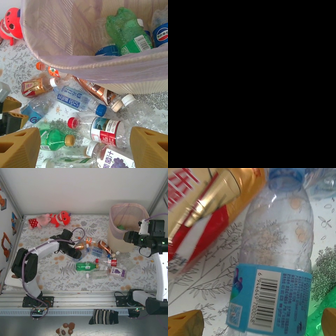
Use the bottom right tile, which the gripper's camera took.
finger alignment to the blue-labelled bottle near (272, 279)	right: 5 mm / up: 26 mm
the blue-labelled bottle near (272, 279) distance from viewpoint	84 mm
